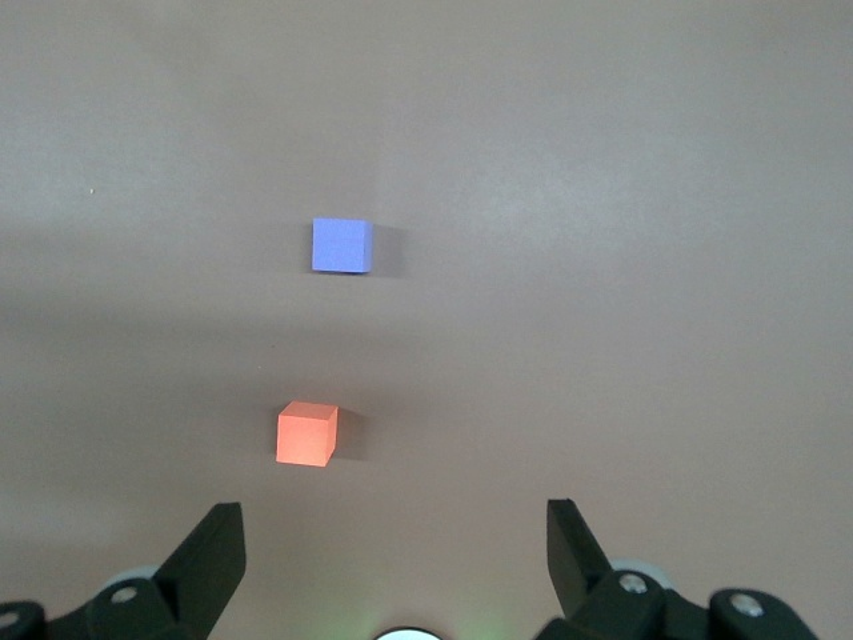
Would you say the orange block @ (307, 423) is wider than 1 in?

yes

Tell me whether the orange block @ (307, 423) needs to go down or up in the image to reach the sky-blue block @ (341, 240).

up

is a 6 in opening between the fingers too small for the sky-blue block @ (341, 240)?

no

